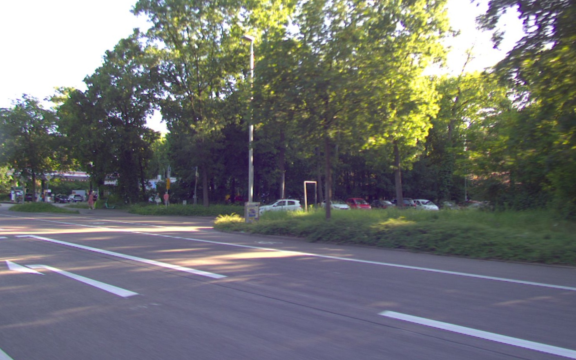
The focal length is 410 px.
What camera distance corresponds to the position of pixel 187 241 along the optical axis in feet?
43.7

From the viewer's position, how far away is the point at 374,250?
1242cm

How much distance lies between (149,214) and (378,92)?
1003 inches

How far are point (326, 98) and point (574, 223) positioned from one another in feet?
36.1

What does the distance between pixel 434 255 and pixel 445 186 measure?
132 ft

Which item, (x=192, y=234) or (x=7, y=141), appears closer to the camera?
(x=192, y=234)

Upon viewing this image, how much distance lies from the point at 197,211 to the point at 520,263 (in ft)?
91.2

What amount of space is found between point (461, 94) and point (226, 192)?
1036 inches

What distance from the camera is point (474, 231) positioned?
11.5 metres

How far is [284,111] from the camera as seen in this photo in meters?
13.9

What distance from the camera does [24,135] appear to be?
118 feet

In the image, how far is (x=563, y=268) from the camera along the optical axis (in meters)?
9.36

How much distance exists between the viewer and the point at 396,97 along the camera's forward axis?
13.7m

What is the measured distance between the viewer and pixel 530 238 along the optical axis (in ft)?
35.0

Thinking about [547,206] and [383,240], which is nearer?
[383,240]

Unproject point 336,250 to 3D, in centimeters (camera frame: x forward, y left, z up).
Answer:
(1212, -143, -202)

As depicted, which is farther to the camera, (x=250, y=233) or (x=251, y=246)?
(x=250, y=233)

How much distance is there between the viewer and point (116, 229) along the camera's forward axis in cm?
1823

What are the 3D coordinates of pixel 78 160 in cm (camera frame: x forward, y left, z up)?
(4319, 2266, 206)

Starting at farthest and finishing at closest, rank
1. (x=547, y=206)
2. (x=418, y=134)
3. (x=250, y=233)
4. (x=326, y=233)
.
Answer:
(x=418, y=134) → (x=547, y=206) → (x=250, y=233) → (x=326, y=233)

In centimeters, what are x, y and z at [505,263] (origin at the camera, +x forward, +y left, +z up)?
(997, -518, -194)

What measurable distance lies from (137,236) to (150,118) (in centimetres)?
2546

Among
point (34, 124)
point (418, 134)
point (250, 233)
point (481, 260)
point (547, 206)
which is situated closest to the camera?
point (481, 260)
